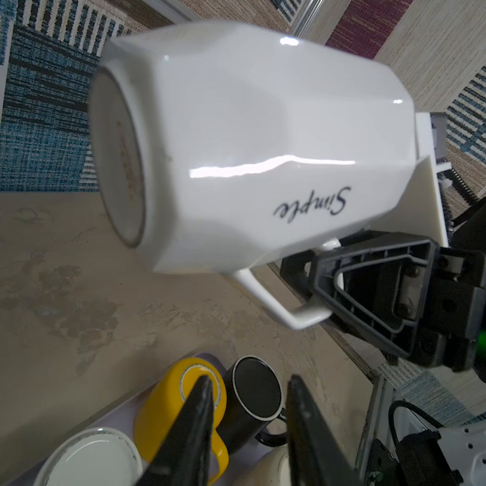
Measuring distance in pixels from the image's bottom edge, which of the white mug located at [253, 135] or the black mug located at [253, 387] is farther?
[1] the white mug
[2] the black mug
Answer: [1]
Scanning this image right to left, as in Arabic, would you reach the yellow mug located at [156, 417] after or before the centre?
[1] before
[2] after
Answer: [2]
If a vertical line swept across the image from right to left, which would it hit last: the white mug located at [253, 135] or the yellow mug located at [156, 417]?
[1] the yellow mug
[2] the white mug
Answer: [1]
